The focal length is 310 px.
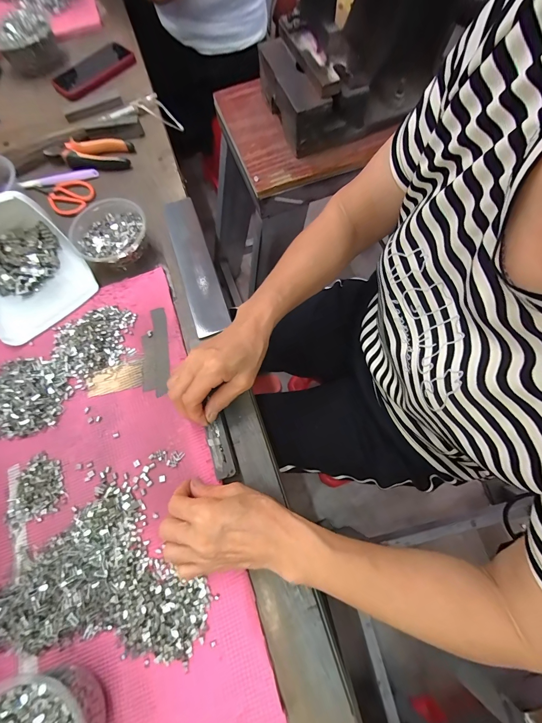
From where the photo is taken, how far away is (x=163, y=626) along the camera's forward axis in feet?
0.963

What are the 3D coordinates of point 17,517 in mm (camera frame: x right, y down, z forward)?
(-285, 176, 344)

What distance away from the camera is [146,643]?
293mm

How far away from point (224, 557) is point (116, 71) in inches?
34.49

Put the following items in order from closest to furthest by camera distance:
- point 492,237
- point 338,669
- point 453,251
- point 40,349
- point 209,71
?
point 492,237
point 453,251
point 338,669
point 40,349
point 209,71

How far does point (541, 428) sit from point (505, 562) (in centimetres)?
14.0

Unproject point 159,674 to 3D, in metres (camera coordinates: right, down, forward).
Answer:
(-0.106, 0.297, 0.290)

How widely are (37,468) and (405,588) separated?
406 mm

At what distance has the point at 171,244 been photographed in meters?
0.470

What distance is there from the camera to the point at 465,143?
22.7cm

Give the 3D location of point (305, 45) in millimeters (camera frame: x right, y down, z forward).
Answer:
(60, -548, 531)

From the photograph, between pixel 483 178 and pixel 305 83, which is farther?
pixel 305 83

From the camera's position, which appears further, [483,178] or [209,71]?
[209,71]

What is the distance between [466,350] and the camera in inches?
9.98

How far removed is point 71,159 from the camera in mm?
533

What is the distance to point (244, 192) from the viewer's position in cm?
86.6

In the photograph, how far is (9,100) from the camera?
0.634 m

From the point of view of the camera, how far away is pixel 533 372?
196 mm

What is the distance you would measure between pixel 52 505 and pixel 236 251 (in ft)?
3.107

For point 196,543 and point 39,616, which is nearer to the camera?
point 196,543

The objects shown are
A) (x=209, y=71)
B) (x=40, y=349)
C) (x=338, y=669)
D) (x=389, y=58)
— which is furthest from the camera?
(x=209, y=71)

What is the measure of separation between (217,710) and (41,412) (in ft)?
1.182

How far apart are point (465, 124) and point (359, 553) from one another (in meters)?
0.352
